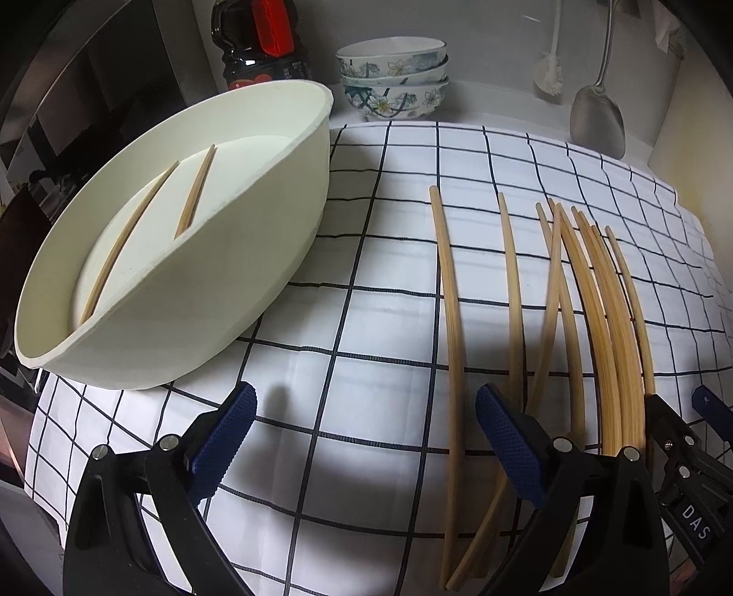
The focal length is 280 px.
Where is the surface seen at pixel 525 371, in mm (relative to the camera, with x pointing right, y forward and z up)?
(78, 120, -32)

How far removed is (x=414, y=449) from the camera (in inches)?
4.24

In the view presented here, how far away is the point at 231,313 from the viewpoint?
0.364 feet

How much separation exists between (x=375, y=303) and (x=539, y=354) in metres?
0.091

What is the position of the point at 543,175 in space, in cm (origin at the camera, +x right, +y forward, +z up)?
(15.9, 19.7, 11.8)

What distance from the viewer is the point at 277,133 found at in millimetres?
220

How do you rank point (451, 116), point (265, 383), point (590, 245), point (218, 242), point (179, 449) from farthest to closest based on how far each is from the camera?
point (451, 116)
point (590, 245)
point (265, 383)
point (218, 242)
point (179, 449)

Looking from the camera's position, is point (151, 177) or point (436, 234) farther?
point (151, 177)

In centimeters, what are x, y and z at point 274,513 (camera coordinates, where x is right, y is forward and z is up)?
(-4.0, 9.4, -9.0)

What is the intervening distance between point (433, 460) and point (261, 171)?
0.130m

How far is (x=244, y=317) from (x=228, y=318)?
0.038 feet

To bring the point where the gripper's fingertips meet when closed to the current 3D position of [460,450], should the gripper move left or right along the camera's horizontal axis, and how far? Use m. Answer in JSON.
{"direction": "right", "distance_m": 0.040}

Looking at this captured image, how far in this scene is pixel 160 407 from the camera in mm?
122

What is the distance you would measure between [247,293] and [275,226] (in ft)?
0.101

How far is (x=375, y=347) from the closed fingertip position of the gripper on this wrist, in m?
0.016

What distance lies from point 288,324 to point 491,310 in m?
0.108

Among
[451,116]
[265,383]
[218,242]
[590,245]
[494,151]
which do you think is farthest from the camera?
[451,116]

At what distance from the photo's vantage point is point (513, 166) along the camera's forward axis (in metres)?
0.203

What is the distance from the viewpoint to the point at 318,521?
0.092 metres

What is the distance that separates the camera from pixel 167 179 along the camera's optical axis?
21.8 cm

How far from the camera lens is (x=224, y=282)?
0.096m

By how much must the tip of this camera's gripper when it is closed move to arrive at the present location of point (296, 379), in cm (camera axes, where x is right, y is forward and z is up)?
(-3.3, -0.2, 0.0)

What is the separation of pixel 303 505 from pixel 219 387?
0.238 feet

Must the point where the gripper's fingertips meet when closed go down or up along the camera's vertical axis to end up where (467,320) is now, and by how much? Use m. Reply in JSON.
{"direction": "up", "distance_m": 0.028}

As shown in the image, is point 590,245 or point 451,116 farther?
point 451,116

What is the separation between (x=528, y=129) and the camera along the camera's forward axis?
0.271 metres

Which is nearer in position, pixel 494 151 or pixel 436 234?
pixel 436 234
